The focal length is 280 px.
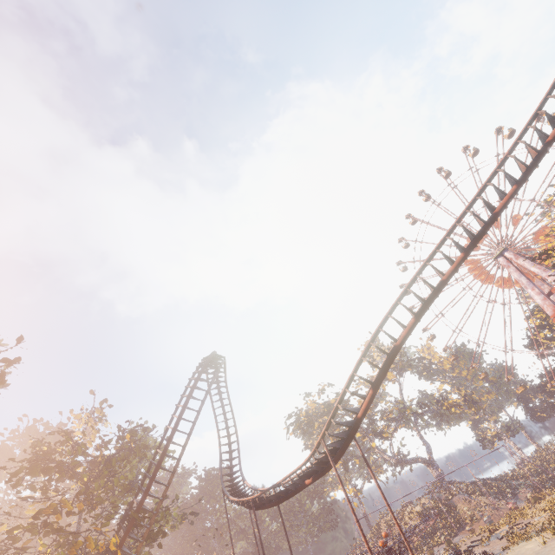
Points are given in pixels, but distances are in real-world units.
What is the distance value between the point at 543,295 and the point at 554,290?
1.53 m

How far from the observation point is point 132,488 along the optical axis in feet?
75.9

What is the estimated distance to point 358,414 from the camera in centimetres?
1519

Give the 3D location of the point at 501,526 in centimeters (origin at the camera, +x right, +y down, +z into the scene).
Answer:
(2442, 2716, 3023)

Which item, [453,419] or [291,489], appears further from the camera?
[453,419]

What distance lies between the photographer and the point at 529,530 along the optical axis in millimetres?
25234

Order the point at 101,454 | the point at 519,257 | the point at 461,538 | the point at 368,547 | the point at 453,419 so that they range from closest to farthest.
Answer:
the point at 368,547
the point at 101,454
the point at 461,538
the point at 519,257
the point at 453,419

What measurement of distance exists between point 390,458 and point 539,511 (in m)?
24.6

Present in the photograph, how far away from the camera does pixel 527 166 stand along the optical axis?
14922mm

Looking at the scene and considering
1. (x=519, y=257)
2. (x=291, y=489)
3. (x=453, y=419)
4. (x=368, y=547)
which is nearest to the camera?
(x=368, y=547)

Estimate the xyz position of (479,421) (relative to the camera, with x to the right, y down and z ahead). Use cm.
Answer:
(5127, 3671, 7056)

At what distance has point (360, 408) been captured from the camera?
51.4 ft

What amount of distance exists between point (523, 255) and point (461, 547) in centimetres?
4049

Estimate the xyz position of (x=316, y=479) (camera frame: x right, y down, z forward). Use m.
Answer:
(2.61, 13.61, 18.73)

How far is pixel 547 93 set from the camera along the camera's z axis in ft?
48.4

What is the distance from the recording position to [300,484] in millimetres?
19438

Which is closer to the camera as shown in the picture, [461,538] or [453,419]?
[461,538]

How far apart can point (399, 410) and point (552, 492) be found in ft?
72.5

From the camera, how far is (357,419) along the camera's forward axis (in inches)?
595

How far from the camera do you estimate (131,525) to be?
20.0 meters

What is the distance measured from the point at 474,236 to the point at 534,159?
16.4ft

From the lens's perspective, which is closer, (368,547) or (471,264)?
(368,547)

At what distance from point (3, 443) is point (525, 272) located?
103m
